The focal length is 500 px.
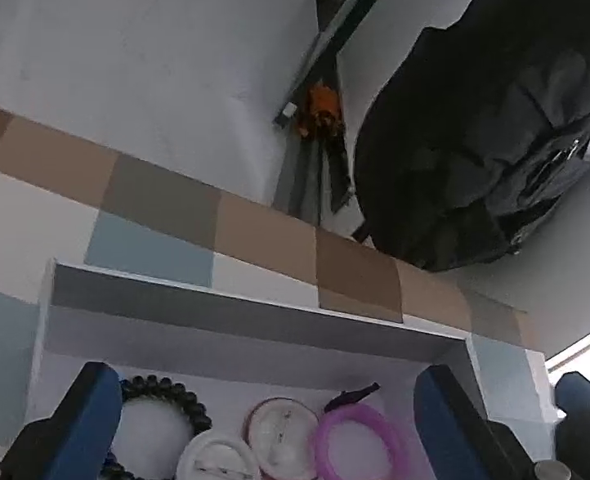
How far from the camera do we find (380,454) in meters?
0.23

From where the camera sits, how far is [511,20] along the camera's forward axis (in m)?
0.46

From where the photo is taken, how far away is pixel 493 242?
49.6 centimetres

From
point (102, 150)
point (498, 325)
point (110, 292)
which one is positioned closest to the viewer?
point (110, 292)

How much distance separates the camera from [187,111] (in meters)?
1.05

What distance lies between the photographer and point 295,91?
3.613 ft

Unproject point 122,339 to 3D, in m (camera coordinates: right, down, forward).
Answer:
(-0.064, 0.037, 0.178)

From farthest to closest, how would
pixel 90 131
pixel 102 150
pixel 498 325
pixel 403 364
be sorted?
1. pixel 90 131
2. pixel 498 325
3. pixel 102 150
4. pixel 403 364

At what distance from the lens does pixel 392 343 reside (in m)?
0.21

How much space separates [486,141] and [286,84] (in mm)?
949

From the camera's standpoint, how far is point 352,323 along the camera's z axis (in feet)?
0.64

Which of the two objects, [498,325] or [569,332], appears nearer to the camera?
[498,325]

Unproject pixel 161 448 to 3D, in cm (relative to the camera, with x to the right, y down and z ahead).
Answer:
(-5.2, 8.2, 18.1)

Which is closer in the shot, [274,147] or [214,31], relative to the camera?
[274,147]

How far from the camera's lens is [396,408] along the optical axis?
0.802ft

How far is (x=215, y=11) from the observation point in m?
1.42

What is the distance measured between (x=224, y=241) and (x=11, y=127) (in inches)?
5.28

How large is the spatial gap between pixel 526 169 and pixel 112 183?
39.3cm

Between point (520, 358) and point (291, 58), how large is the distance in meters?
1.29

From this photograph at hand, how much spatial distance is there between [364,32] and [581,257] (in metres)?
0.97

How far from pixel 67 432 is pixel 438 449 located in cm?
7.4

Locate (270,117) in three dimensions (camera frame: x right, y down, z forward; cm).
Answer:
(-5.8, -29.6, 119.3)

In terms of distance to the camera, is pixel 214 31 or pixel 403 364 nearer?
pixel 403 364
